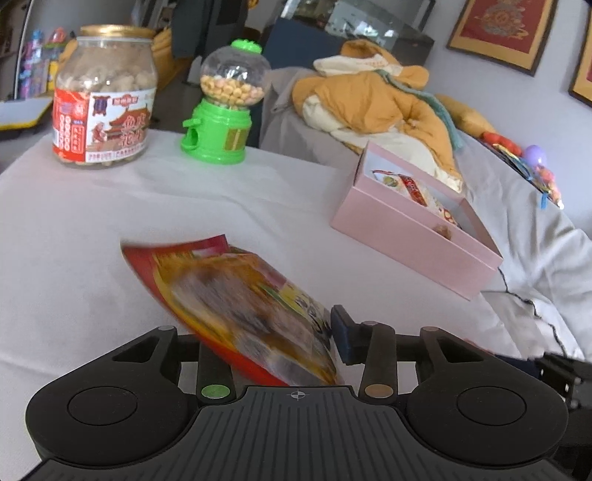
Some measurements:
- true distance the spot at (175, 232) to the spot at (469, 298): 32.3 centimeters
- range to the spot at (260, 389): 6.1 centimeters
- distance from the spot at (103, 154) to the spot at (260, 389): 26.3 centimeters
